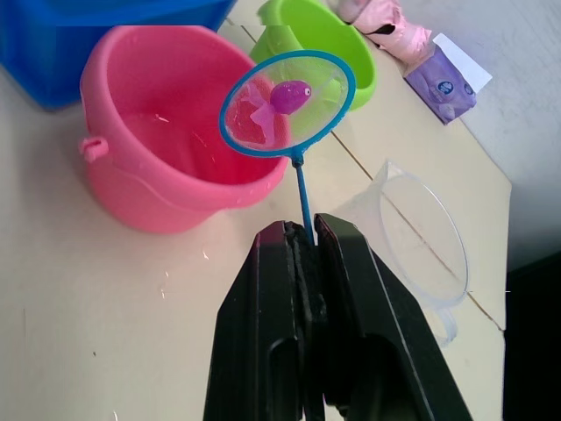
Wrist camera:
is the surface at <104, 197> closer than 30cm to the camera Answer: yep
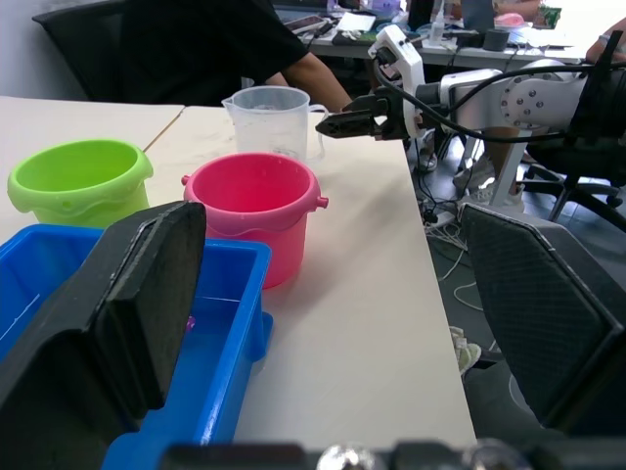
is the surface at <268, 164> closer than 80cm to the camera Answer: yep
